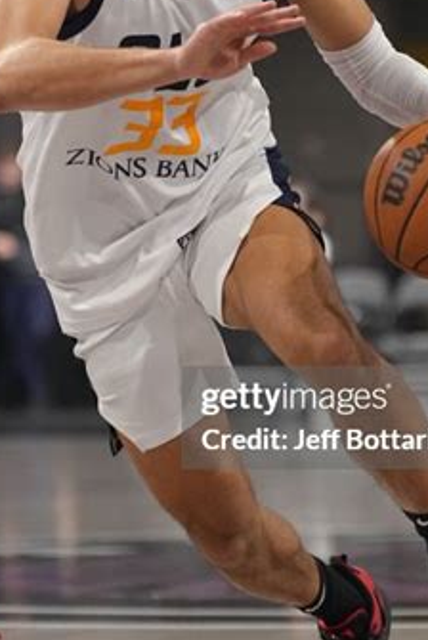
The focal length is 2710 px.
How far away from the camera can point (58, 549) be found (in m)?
9.08

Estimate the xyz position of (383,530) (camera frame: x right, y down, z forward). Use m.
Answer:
(0.59, 0.73, 9.50)

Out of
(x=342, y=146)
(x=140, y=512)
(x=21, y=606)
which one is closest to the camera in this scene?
(x=21, y=606)

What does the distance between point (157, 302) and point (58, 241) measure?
0.24m

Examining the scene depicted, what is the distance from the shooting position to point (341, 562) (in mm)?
5635

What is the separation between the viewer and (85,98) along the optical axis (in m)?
4.79

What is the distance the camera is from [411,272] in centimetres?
572

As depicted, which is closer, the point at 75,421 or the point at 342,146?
the point at 75,421

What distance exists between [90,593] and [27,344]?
8.44m

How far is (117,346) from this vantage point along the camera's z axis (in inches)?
217

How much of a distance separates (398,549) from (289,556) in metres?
3.39

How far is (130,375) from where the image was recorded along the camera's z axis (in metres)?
5.47

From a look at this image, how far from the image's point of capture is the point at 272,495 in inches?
439

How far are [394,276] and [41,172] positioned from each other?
11.7 metres

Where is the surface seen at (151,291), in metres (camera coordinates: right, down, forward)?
(-0.13, -0.06, 5.47)

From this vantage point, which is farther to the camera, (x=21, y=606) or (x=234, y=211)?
(x=21, y=606)

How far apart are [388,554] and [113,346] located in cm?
328

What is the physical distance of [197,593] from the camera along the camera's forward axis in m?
7.85

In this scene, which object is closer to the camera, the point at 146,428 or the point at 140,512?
the point at 146,428

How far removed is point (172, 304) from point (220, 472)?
0.38 meters

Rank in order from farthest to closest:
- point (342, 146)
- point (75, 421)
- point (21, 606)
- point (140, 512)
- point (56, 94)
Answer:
point (342, 146), point (75, 421), point (140, 512), point (21, 606), point (56, 94)

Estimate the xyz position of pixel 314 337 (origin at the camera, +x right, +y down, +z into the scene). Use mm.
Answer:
(191, 33, 5168)

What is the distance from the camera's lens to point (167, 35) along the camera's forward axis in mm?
5389
